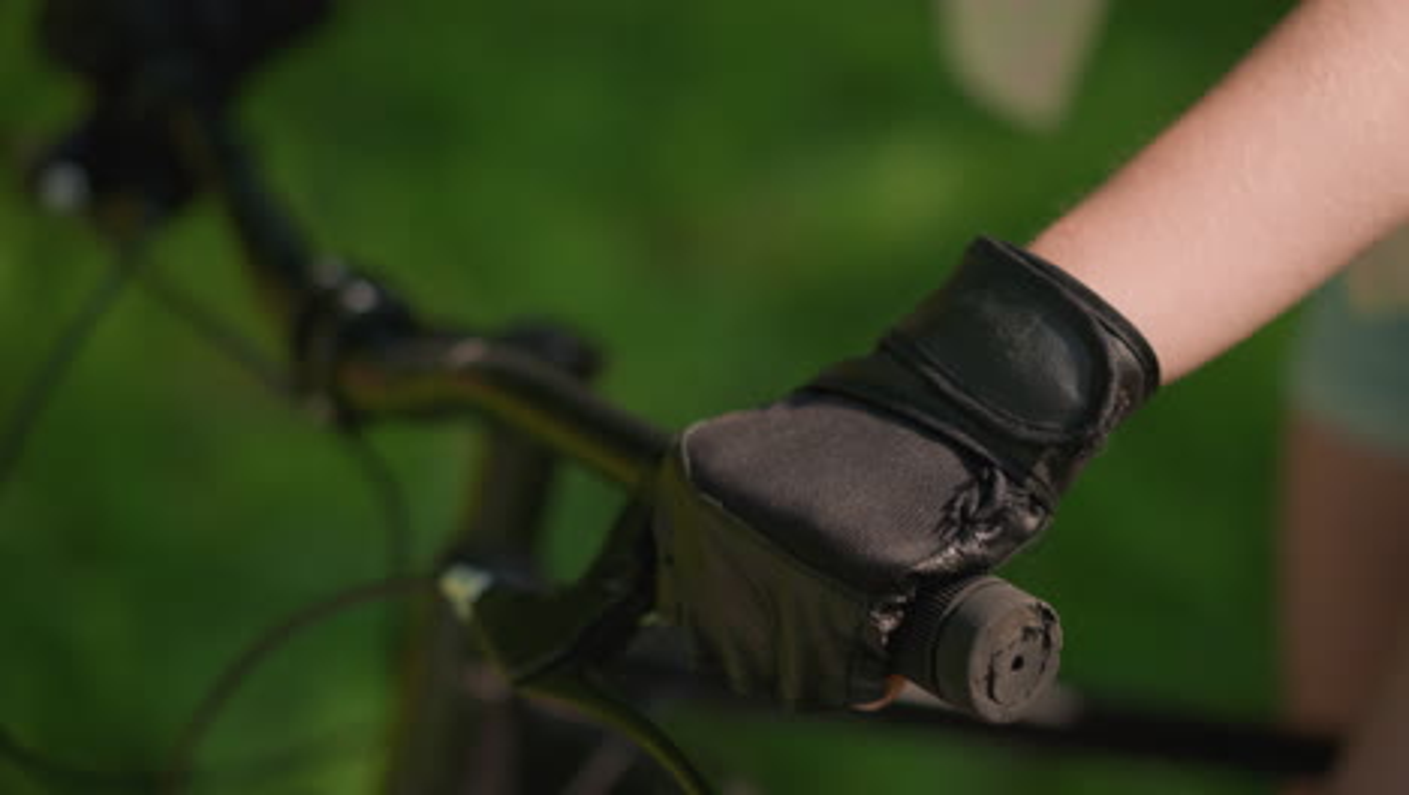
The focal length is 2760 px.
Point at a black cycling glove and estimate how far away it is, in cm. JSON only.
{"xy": [889, 474], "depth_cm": 69.7}
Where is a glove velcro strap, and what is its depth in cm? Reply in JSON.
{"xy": [1010, 365], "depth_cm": 70.4}
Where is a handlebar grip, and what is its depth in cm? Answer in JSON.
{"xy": [979, 648], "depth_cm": 67.0}
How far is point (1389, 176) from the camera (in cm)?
70.2
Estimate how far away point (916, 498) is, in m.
0.69
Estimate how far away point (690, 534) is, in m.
0.73
